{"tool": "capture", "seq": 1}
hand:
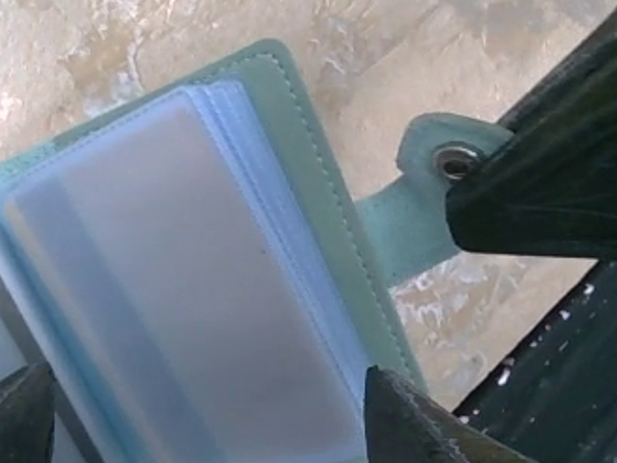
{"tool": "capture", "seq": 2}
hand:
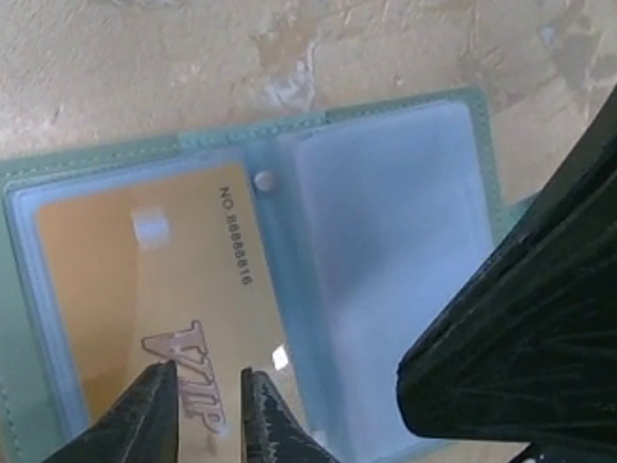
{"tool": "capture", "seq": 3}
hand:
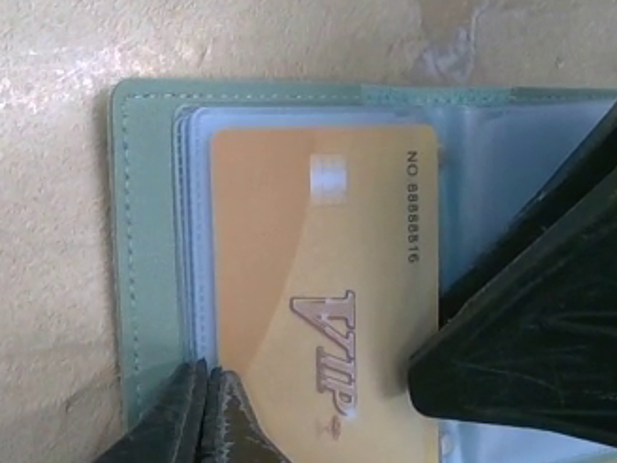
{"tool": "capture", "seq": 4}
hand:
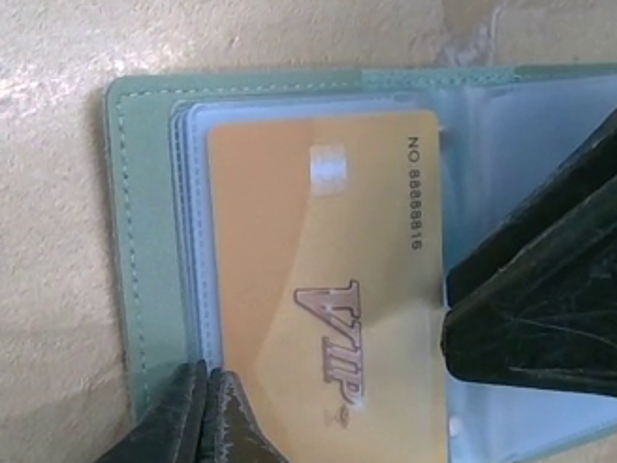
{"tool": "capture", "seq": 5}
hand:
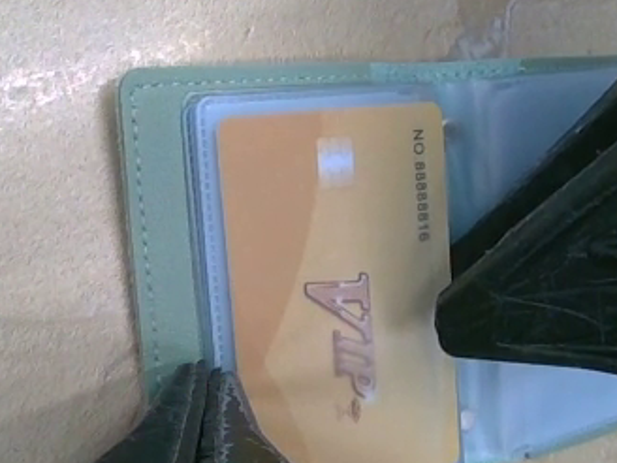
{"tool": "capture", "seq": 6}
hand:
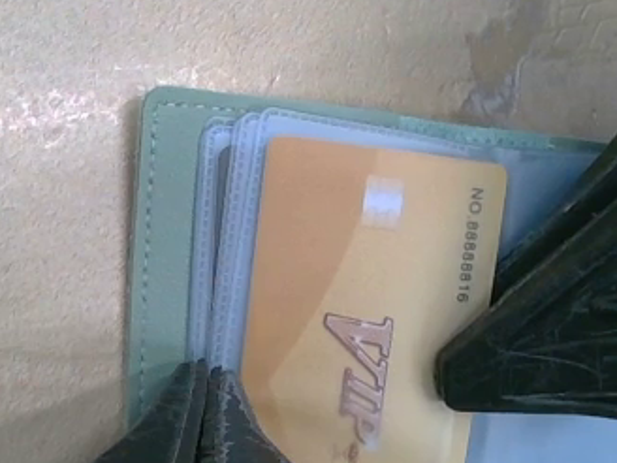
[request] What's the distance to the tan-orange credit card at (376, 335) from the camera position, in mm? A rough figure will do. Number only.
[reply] 154
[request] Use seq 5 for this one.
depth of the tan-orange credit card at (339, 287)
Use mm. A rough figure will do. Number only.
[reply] 157
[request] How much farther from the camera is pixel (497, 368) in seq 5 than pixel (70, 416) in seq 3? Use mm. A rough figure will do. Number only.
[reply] 43
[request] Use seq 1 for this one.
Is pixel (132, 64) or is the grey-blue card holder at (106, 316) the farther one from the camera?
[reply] pixel (132, 64)
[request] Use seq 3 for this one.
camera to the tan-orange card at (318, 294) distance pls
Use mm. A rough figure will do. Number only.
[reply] 156
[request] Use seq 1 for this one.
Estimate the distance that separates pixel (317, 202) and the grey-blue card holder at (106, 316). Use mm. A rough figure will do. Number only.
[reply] 54
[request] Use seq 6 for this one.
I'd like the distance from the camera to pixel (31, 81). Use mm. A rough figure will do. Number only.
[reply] 135
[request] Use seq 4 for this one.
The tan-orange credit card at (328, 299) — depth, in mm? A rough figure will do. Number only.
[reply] 158
